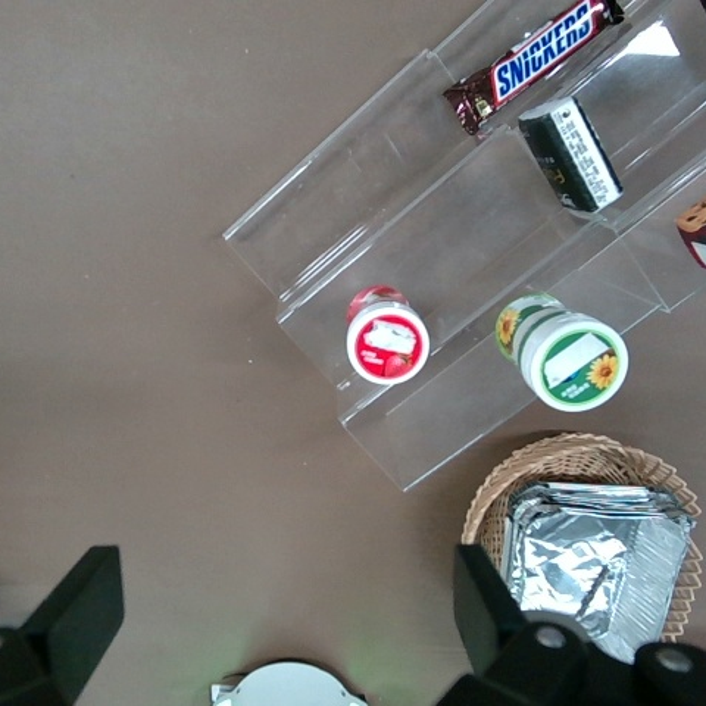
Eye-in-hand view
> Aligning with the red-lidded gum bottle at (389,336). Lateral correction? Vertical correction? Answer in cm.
5.0 cm right and 3.6 cm up to line up with the red-lidded gum bottle at (389,336).
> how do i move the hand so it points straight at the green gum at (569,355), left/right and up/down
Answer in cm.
You'd go 14.4 cm right and 3.2 cm up.
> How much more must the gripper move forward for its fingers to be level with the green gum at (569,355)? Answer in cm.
Around 16.5 cm to go.
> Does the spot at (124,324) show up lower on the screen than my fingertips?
No.
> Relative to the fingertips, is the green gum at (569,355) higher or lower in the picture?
In the picture, the green gum at (569,355) appears higher than the fingertips.
